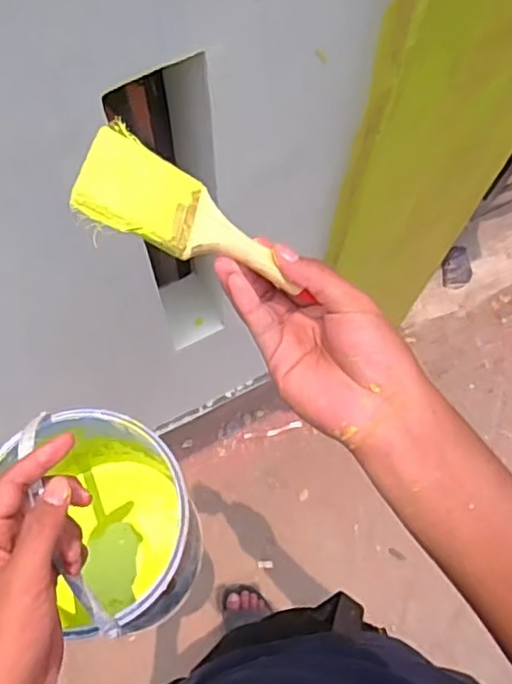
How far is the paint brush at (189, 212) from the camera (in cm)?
39.1
